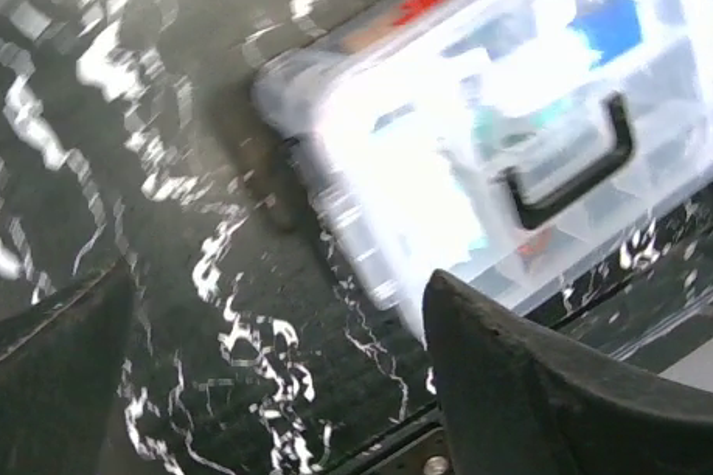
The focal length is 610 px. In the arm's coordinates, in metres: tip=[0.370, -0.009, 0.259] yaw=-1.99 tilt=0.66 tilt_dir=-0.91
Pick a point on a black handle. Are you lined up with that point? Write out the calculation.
Black handle: pixel (533, 214)
Where the gripper would land if lowered vertically: (144, 122)
Offset right in the picture ≈ 0.175 m
Offset up in the picture ≈ -0.036 m
Picture right, in the arm's axes = (cos(yaw), sin(yaw)) = (cos(-1.99), sin(-1.99)) = (-0.407, -0.913)
Picture up, in the arm's axes = (-sin(yaw), cos(yaw)) = (0.913, -0.407)
Move = offset right × picture right + offset up × picture up = 0.175 × (-0.407, -0.913) + (-0.036) × (0.913, -0.407) = (-0.104, -0.145) m
New position = tip + move = (0.370, -0.009) + (-0.104, -0.145) = (0.266, -0.154) m
Distance to move = √((-0.104)² + (-0.145)²) = 0.178 m
Lined up (within 0.02 m)? 0.178 ≥ 0.02, so no
